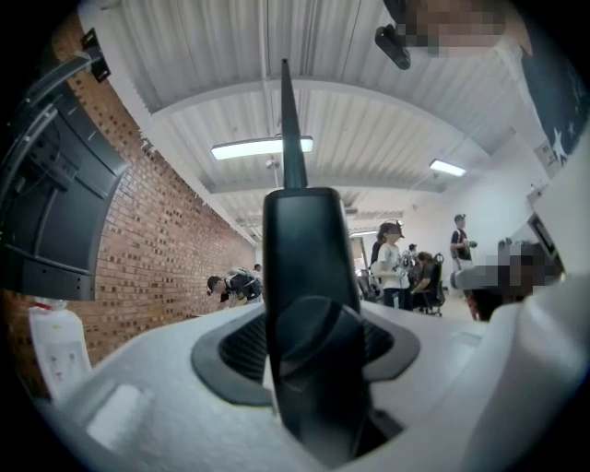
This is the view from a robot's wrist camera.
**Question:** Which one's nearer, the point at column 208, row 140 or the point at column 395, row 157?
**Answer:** the point at column 208, row 140

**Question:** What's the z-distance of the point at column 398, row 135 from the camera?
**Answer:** 4.7 ft

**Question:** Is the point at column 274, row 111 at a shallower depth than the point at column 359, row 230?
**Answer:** yes

